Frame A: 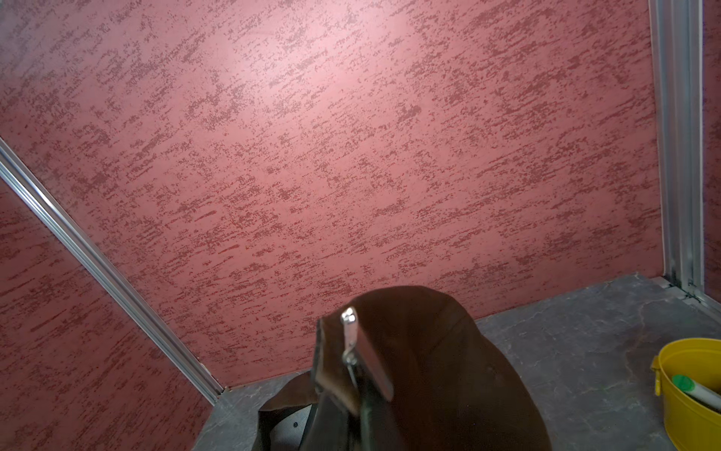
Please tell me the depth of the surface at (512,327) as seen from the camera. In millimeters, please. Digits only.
533
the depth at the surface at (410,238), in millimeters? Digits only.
528
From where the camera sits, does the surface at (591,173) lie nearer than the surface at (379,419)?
no
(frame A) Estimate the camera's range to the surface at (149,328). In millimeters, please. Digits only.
710
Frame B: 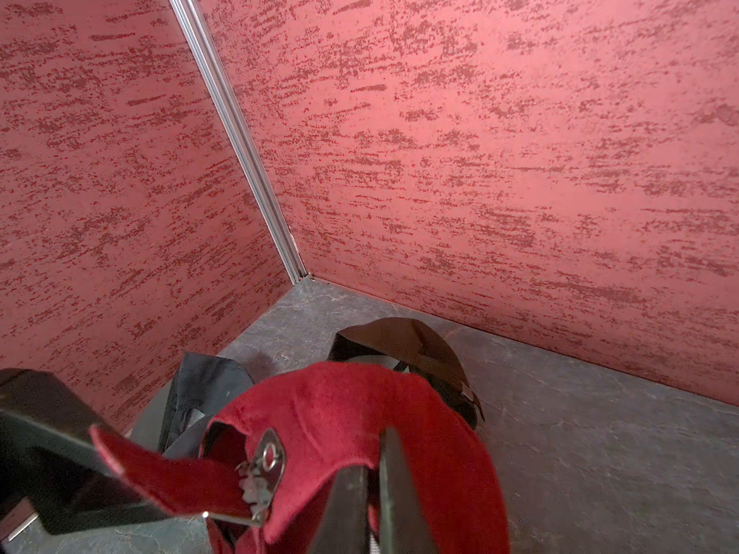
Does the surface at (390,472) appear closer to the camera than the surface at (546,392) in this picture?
yes
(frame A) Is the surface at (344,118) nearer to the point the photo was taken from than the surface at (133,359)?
yes
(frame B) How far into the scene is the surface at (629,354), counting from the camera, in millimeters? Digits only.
421
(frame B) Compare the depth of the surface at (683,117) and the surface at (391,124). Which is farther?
surface at (391,124)
